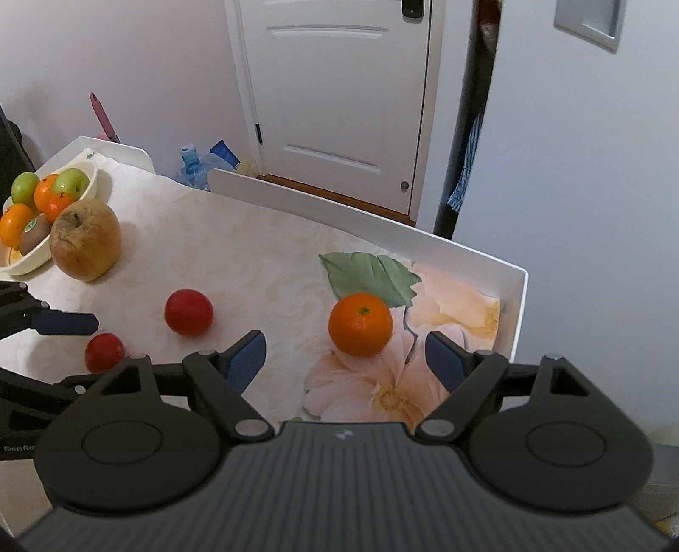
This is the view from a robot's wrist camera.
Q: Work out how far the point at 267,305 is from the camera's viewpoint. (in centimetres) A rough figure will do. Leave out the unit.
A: 21
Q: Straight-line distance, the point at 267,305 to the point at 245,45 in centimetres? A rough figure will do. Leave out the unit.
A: 130
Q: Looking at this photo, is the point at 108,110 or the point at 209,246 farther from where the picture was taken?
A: point at 108,110
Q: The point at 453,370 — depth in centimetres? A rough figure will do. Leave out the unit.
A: 10
